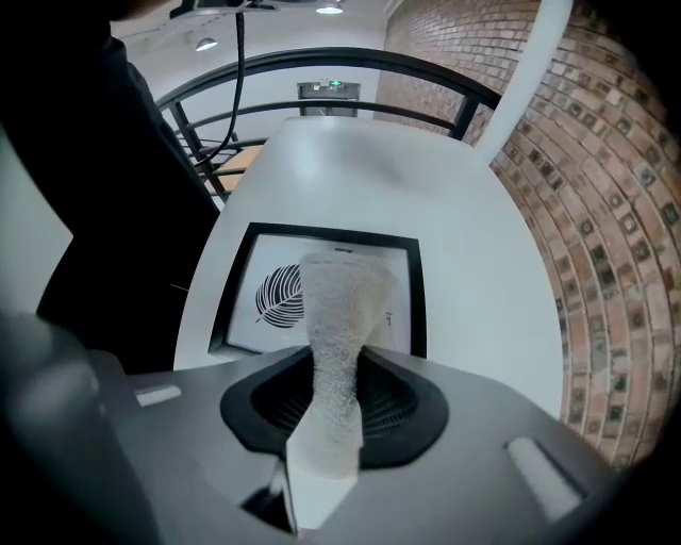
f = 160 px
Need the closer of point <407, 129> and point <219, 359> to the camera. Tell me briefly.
Point <219, 359> is in front.
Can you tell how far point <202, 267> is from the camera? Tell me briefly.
About 15.7 cm.
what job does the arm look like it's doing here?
It looks like it's wiping a framed leaf print with a cloth.
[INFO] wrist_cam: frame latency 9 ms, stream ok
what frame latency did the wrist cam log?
The wrist cam logged a frame latency of 9 ms.
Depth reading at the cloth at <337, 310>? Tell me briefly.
Depth: 10.4 cm.
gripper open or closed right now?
closed on something pale and fuzzy
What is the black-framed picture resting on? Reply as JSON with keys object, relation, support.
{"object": "black-framed picture", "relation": "on", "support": "white table"}
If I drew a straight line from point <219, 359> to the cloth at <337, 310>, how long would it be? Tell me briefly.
~12.9 cm
